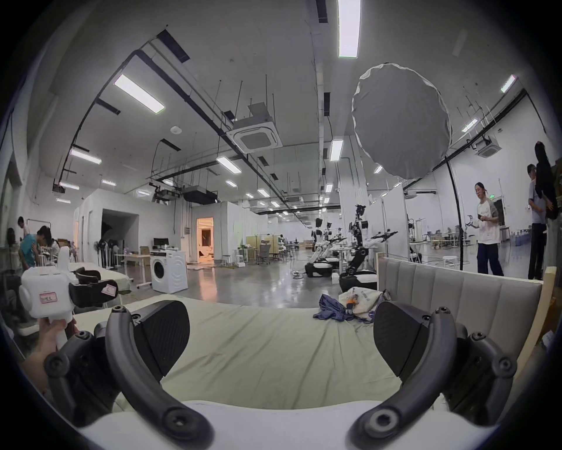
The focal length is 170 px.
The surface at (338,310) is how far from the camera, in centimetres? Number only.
96.0

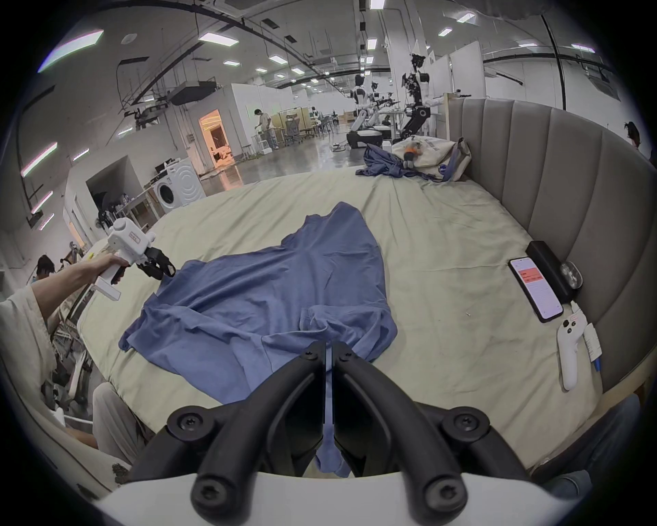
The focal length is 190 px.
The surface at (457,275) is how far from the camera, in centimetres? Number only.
31.0

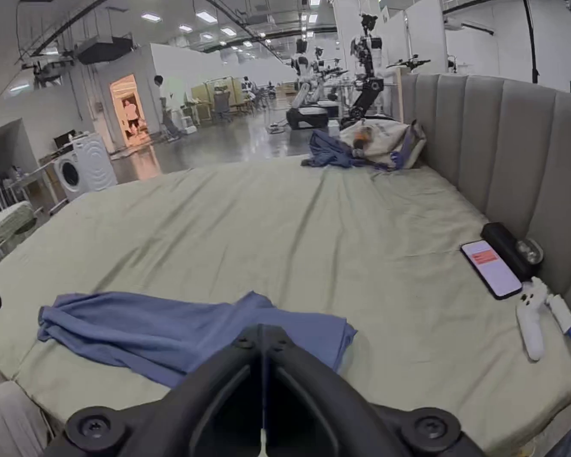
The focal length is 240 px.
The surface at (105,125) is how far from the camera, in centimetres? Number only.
583.9

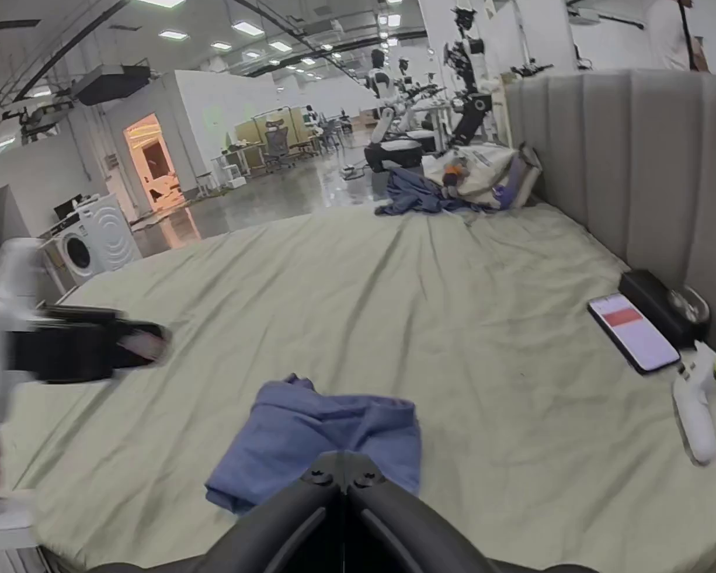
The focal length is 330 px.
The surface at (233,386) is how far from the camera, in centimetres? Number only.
44.0

